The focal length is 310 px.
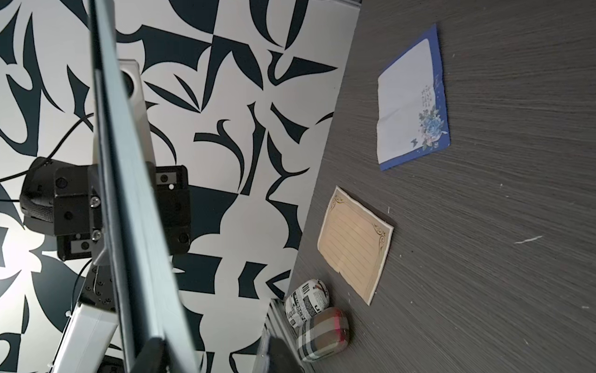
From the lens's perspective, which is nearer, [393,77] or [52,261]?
[393,77]

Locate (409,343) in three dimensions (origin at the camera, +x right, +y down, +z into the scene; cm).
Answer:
(13.5, 18.9, 46.0)

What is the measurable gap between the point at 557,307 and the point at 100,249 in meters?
0.379

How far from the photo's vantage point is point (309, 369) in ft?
2.149

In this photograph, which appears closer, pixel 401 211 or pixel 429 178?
pixel 429 178

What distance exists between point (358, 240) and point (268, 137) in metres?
0.311

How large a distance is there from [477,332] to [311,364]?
1.195 ft

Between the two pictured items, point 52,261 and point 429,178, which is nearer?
point 429,178

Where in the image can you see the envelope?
(125, 205)

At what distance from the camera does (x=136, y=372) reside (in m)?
0.071

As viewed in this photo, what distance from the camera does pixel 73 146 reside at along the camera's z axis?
581 millimetres

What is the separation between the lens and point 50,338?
0.664 metres

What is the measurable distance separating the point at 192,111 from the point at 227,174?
0.163 m

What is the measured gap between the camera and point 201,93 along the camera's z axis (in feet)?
2.182

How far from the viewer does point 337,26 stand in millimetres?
738

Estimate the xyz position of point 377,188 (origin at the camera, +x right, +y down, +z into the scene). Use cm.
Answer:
(12.0, 0.2, 55.4)

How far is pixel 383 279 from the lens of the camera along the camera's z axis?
515 millimetres

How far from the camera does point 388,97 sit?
554 mm
